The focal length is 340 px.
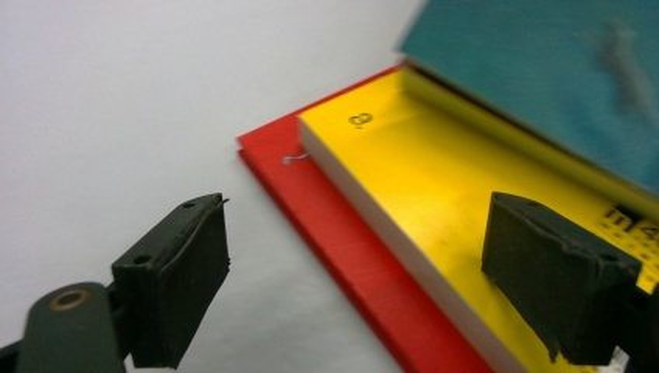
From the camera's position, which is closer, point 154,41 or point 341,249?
point 341,249

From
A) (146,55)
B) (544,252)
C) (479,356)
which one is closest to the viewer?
(544,252)

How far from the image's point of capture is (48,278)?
0.121 meters

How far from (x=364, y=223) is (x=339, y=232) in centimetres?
1.0

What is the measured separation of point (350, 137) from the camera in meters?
0.127

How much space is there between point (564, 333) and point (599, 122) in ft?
0.263

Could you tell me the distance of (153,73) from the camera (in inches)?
7.38

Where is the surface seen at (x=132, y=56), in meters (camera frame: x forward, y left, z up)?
(0.195, 0.114, 0.075)

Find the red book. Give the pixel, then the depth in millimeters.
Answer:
[334,226], 125 millimeters

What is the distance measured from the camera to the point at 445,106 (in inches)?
5.33

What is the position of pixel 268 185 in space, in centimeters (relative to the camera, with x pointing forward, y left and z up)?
(14.3, 2.5, 0.0)

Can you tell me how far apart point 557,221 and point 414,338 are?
58 millimetres

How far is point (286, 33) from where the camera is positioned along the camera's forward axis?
0.216 meters

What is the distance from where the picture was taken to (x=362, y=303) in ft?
0.365

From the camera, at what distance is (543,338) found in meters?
0.067

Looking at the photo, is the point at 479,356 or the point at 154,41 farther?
the point at 154,41

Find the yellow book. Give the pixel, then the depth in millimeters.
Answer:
[434,179], 118 millimeters

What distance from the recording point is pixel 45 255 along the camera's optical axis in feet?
0.414
